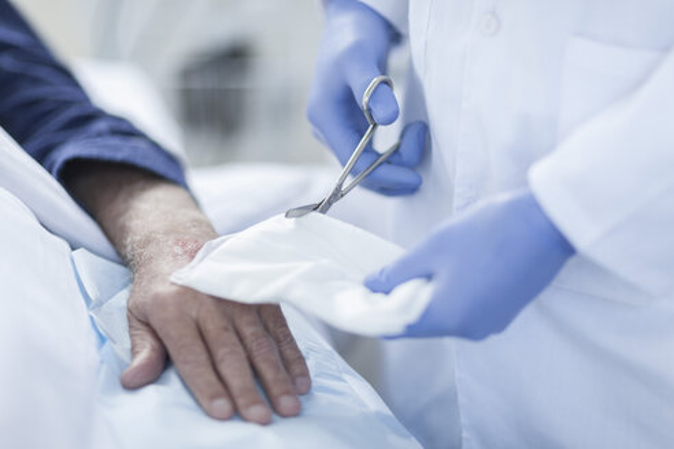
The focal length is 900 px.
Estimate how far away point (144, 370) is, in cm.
63.2
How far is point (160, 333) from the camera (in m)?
0.66
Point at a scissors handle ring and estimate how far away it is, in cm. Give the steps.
Location: (370, 95)
Endpoints: (365, 115), (382, 75)
Apparent span = √((382 - 365)² + (115 - 75)²) = 43 px
True span ≈ 3.6 cm
Distance from the camera = focal length · true span / apparent span = 900 · 3.6 / 43 = 75.3 cm
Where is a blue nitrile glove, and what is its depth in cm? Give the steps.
Location: (481, 266)
Endpoints: (404, 334), (555, 227)
Apparent span = √((555 - 404)² + (334 - 227)²) = 185 px
True span ≈ 12.4 cm
Distance from the camera = focal length · true span / apparent span = 900 · 12.4 / 185 = 60.3 cm
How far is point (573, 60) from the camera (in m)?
0.65
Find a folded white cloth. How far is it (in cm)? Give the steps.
Location: (308, 274)
Endpoints: (199, 252), (429, 296)
Apparent span = √((429 - 199)² + (296 - 252)²) = 234 px
True span ≈ 16.4 cm
Distance from the camera = focal length · true span / apparent span = 900 · 16.4 / 234 = 63.1 cm
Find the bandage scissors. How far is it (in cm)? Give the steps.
Location: (352, 159)
Endpoints: (321, 212), (392, 82)
Apparent span = √((392 - 321)² + (212 - 82)²) = 148 px
True span ≈ 11.6 cm
Distance from the camera = focal length · true span / apparent span = 900 · 11.6 / 148 = 70.5 cm
